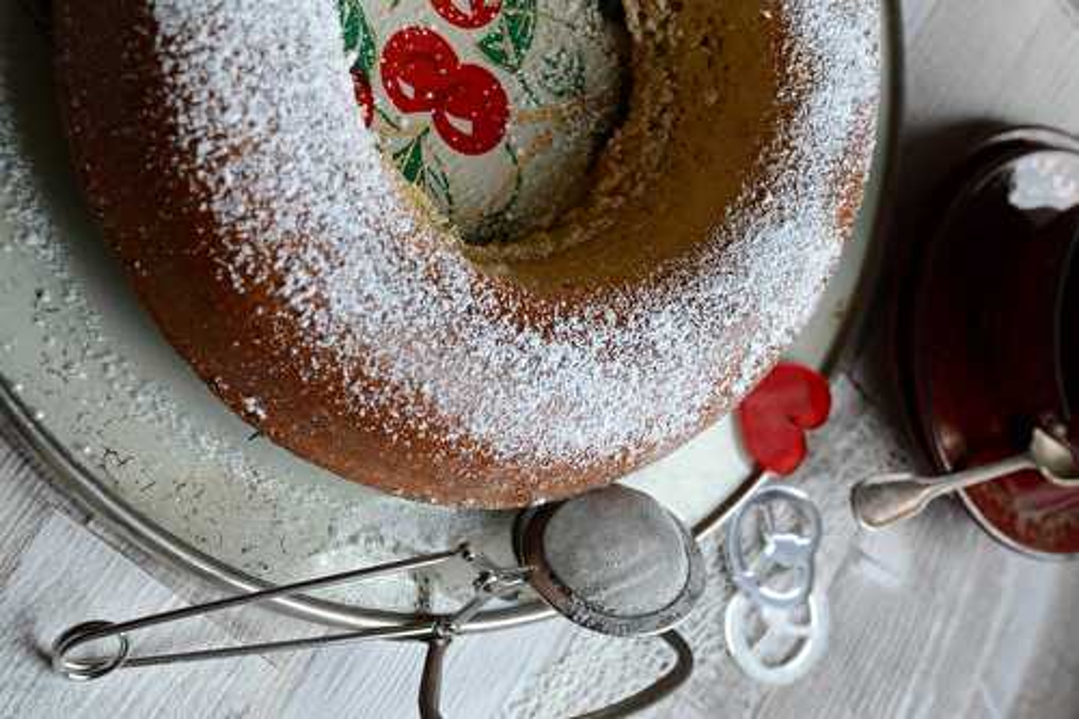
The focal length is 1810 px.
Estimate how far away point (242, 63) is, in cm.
37.4
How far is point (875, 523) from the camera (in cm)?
53.7
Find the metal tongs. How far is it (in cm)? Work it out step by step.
Location: (544, 571)
Endpoints: (52, 655), (700, 564)
Apparent size = sqrt((700 - 52)^2 + (655 - 564)^2) = 654 px
True size: about 16.2 cm
Distance from the camera = focal length * true size / apparent size = 1810 * 16.2 / 654 = 44.8 cm
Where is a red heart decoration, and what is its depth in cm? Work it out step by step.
Location: (784, 415)
Endpoints: (760, 465), (806, 368)
Apparent size = sqrt((806 - 760)^2 + (465 - 368)^2) = 107 px
True size: about 3.0 cm
Distance from the camera = focal length * true size / apparent size = 1810 * 3.0 / 107 = 50.7 cm
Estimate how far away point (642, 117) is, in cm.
46.9
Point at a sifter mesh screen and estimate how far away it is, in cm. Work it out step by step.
Location: (618, 551)
Endpoints: (549, 521), (685, 584)
Apparent size = sqrt((685 - 549)^2 + (584 - 521)^2) = 150 px
True size: about 3.7 cm
Distance from the camera = focal length * true size / apparent size = 1810 * 3.7 / 150 = 44.6 cm
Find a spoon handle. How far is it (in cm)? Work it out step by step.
Location: (920, 491)
Endpoints: (853, 508), (1032, 460)
Apparent size = sqrt((1032 - 853)^2 + (508 - 460)^2) = 185 px
True size: about 5.4 cm
Distance from the camera = focal length * true size / apparent size = 1810 * 5.4 / 185 = 52.8 cm
